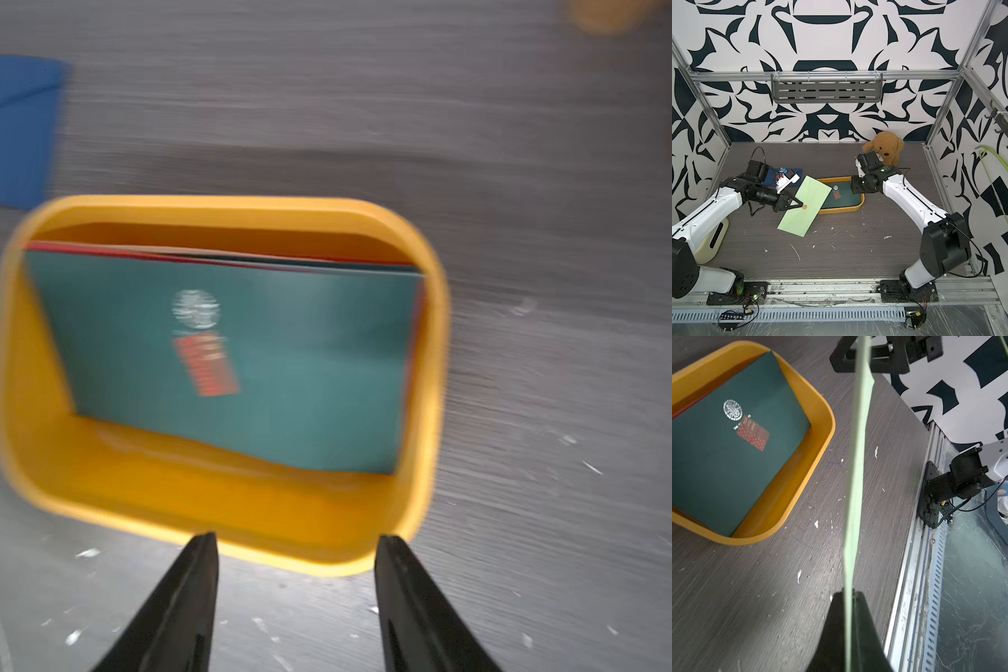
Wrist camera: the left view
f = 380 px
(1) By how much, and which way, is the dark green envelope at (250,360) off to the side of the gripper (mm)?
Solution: Left: 31 mm
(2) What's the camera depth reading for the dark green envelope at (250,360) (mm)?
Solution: 193 mm
